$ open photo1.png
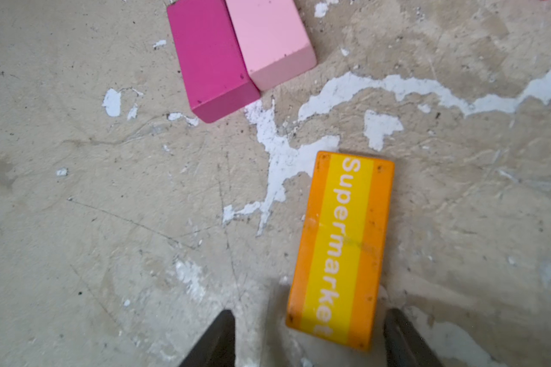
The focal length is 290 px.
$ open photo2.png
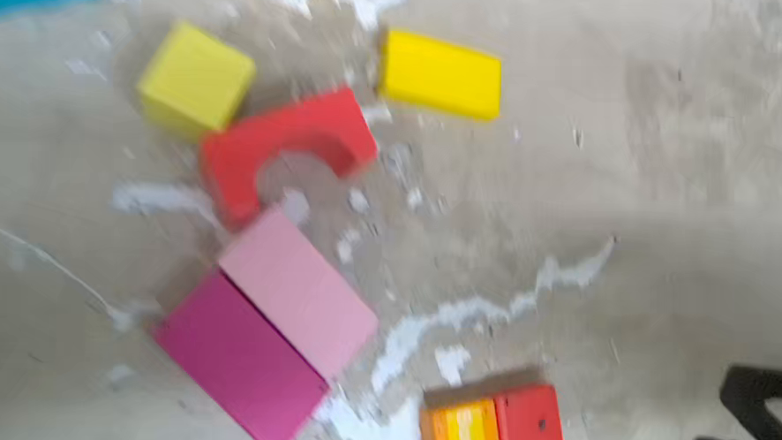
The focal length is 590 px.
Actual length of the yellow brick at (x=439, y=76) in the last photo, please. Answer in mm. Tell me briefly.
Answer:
Roughly 60 mm.
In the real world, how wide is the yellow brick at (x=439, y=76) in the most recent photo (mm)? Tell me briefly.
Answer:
31 mm
